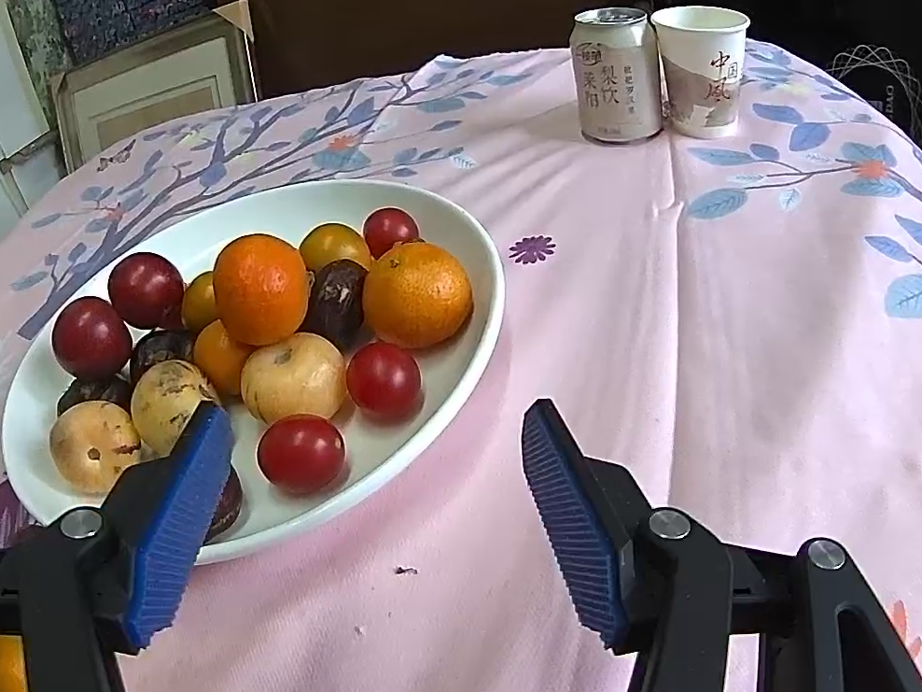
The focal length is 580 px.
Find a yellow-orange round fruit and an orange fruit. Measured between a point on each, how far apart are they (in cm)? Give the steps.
Yellow-orange round fruit: pixel (222, 355), depth ~ 24.1 cm
Orange fruit: pixel (419, 296), depth ~ 23.5 cm
Gap in the image plane ~ 8.8 cm
Depth gap = 24.1 - 23.5 = 0.6 cm
Straight-line distance = sqrt(gap in the image plane**2 + depth gap**2) = sqrt(8.8**2 + 0.6**2) = 8.8 cm
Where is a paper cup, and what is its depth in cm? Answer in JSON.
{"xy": [699, 39], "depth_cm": 31.4}
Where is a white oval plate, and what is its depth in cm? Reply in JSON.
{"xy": [289, 212], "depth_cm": 36.2}
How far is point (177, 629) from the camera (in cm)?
17.0
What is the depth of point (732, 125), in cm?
35.2
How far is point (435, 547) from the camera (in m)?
0.180
